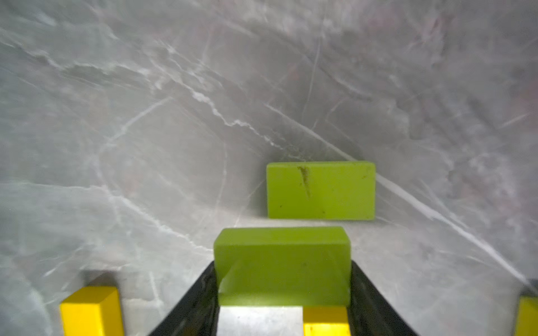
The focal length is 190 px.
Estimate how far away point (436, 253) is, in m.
0.120
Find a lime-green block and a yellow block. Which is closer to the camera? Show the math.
Lime-green block: pixel (277, 266), depth: about 8.1 cm
Yellow block: pixel (90, 310), depth: about 12.6 cm
Compare the depths: 8.1 < 12.6
Closer: lime-green block
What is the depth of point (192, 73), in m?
0.122
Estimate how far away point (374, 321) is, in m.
0.062
